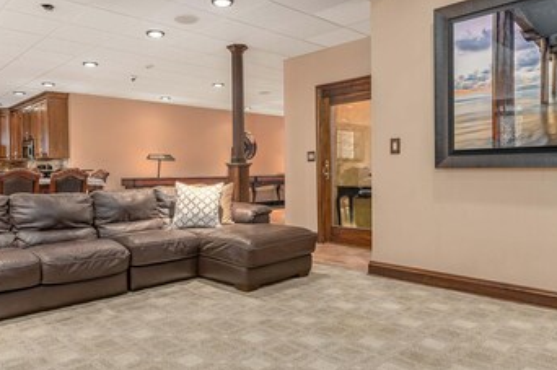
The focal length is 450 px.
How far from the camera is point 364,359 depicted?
2388 mm

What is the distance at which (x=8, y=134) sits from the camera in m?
10.0

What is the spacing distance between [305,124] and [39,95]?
5.82m

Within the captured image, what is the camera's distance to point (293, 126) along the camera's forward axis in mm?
6311

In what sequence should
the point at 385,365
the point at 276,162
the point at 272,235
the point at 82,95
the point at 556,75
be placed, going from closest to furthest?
the point at 385,365, the point at 556,75, the point at 272,235, the point at 82,95, the point at 276,162

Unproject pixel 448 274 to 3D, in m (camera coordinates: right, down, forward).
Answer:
(1.37, 0.73, 3.82)

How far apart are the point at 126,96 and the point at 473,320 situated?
8093 mm

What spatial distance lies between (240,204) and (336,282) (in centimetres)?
141

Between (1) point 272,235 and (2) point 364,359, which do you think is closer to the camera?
(2) point 364,359

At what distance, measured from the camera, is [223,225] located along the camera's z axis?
14.7 feet

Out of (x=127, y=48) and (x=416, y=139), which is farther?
(x=127, y=48)

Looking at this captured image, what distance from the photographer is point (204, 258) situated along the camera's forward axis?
395 cm

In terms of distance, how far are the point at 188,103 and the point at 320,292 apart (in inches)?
300

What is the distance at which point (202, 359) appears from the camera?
7.66 feet

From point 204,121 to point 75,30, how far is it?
6.11 m

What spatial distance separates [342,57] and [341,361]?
427 cm

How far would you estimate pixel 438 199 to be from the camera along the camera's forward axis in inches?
153

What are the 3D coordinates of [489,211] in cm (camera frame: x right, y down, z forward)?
(161, 20, 361)

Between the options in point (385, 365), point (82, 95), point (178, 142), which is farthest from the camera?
point (178, 142)

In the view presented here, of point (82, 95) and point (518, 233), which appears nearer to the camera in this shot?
point (518, 233)

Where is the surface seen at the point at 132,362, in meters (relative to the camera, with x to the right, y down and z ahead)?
(-0.77, 0.92, 2.27)

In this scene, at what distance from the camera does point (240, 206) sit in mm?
4753

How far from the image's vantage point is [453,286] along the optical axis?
3.75 metres
